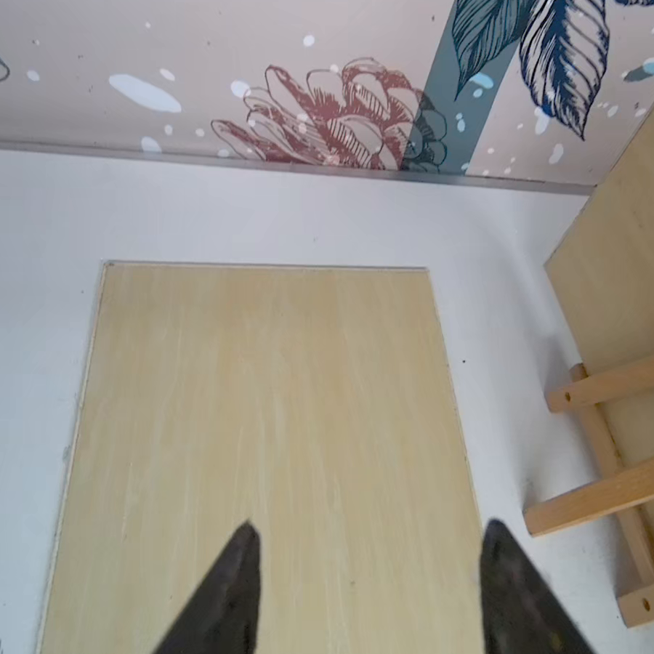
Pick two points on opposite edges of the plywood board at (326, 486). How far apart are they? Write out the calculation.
Real size: about 29.0 cm
Opposite edges: (67, 488), (469, 485)
Size in pixels = sqrt((469 - 67)^2 + (488 - 485)^2) = 402 px
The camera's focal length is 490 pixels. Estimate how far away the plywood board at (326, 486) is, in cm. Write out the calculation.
Distance from the camera = focal length * real size / size in pixels = 490 * 29.0 / 402 = 35.3 cm
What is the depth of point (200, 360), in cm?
39.2
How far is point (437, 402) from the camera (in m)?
0.42
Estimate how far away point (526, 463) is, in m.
0.42
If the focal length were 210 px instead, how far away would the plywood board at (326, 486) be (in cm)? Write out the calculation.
Distance from the camera = focal length * real size / size in pixels = 210 * 29.0 / 402 = 15.1 cm
